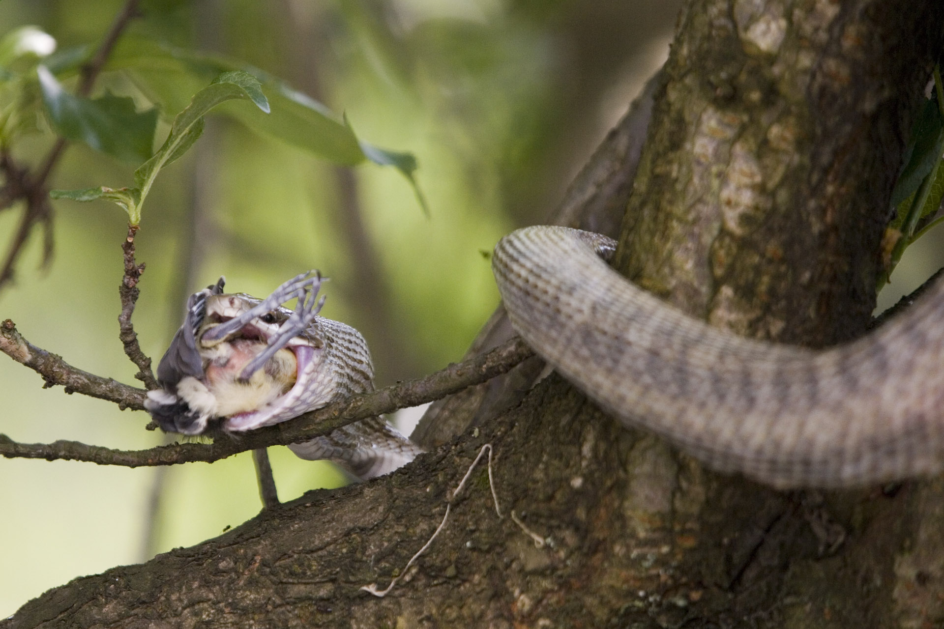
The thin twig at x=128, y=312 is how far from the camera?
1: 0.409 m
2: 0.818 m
1
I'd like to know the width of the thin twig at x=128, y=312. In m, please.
0.005 m
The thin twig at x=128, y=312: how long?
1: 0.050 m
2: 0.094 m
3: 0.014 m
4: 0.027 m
1
